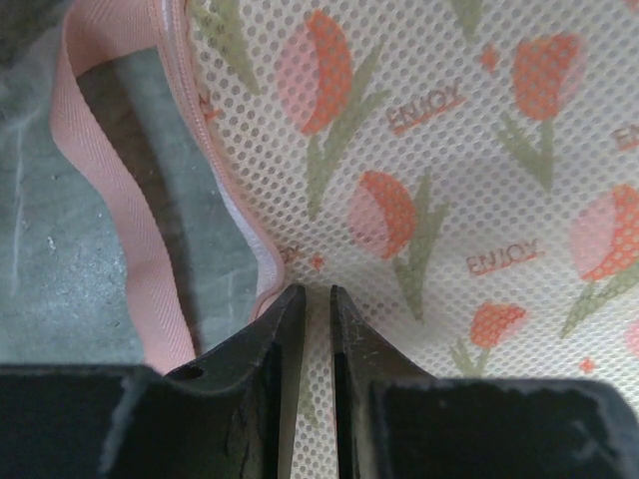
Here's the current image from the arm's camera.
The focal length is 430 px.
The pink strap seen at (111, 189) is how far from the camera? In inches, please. 5.7 inches.
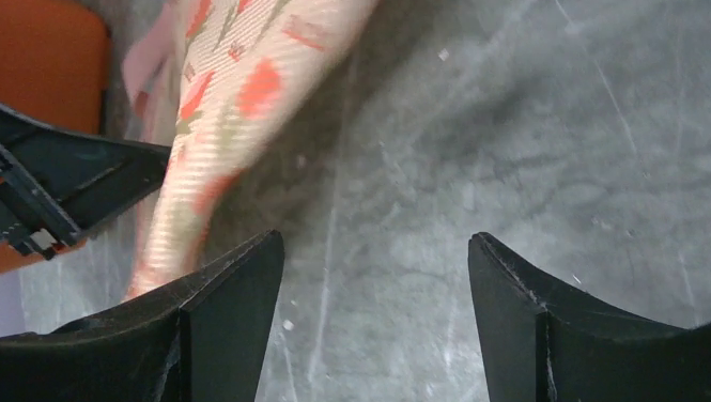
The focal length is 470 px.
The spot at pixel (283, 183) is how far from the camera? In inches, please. 10.2 inches.
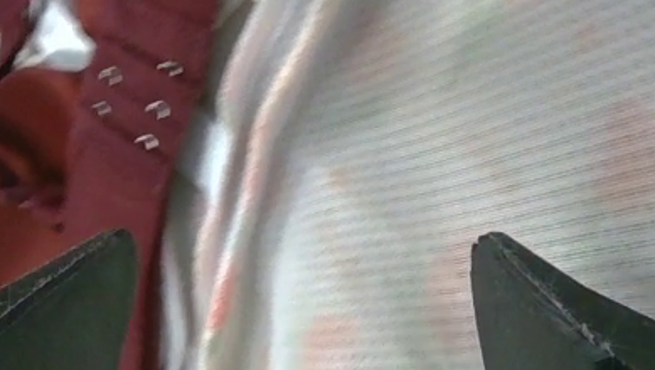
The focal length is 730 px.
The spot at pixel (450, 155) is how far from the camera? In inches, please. 7.2 inches.
